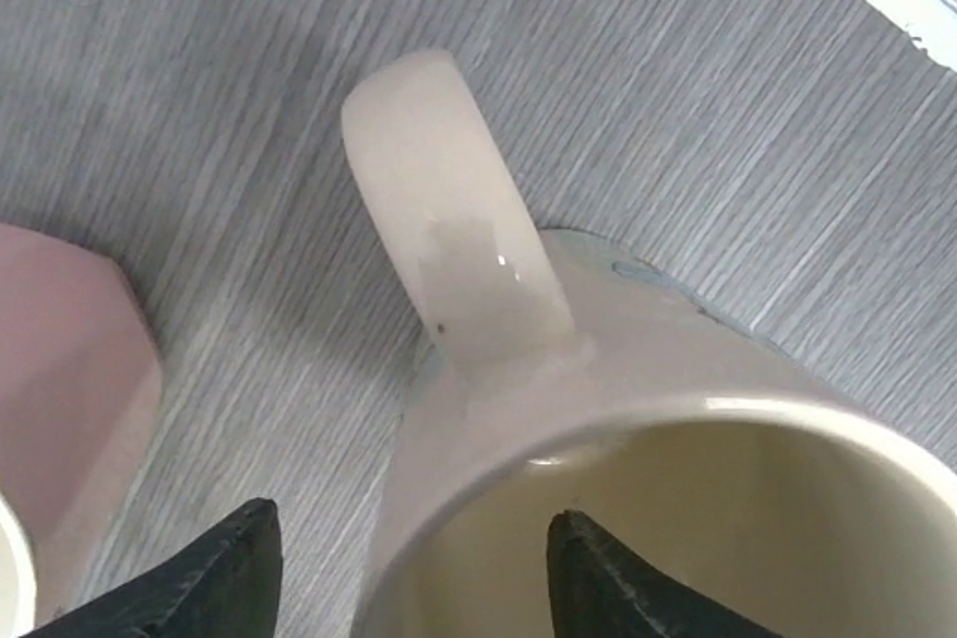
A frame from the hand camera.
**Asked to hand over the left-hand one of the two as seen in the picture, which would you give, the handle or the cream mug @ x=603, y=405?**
the handle

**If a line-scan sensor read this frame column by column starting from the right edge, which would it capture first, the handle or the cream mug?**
the cream mug

